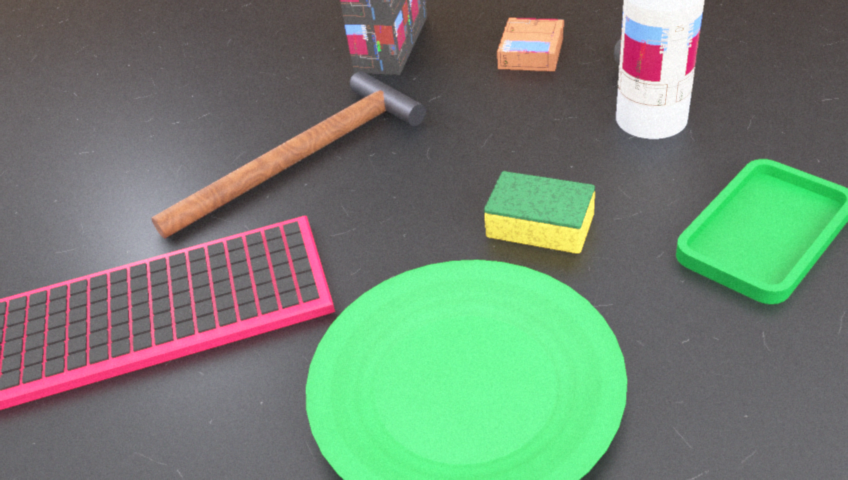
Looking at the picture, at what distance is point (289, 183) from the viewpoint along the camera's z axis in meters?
0.89

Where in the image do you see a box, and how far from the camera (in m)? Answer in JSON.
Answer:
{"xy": [530, 44], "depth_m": 0.999}

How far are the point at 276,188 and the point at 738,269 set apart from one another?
0.47 meters

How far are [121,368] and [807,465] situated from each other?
1.820ft

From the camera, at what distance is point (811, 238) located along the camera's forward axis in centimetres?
74.6

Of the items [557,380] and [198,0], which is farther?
[198,0]

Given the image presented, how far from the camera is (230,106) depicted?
1017mm

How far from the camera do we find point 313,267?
77.1 centimetres

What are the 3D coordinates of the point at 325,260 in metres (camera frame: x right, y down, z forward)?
(-0.096, 0.020, 0.797)

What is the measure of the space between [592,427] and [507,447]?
65 mm

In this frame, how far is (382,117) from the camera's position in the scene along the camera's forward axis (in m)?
0.96

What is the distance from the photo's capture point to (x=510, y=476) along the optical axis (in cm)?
59.5

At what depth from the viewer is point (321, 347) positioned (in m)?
0.69

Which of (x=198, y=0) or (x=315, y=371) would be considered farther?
(x=198, y=0)

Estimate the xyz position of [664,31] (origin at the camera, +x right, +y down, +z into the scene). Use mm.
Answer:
(233, -202, 794)

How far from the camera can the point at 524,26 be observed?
3.387ft

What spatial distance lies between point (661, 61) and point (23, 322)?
661mm

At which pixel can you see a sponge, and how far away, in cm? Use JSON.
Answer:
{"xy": [540, 211], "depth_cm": 76.0}

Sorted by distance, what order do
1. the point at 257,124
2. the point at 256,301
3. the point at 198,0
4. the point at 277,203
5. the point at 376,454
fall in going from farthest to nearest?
1. the point at 198,0
2. the point at 257,124
3. the point at 277,203
4. the point at 256,301
5. the point at 376,454
